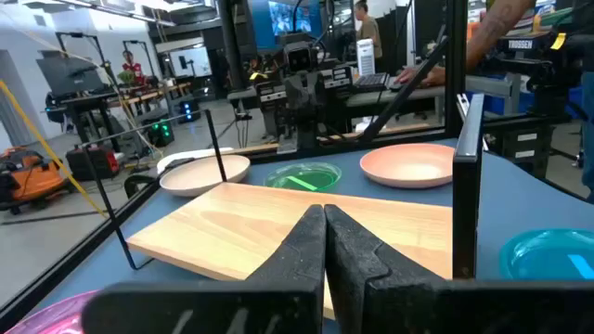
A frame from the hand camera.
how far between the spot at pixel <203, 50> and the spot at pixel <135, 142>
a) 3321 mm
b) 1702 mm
b) 1702 mm
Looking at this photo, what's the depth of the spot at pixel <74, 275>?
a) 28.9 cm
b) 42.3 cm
b) 42.3 cm
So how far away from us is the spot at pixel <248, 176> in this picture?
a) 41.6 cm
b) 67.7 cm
b) 67.7 cm
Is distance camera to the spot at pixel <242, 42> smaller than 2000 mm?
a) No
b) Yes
b) Yes
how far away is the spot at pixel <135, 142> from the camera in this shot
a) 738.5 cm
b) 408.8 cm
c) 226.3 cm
b) 408.8 cm
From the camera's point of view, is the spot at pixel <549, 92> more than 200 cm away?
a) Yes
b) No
b) No
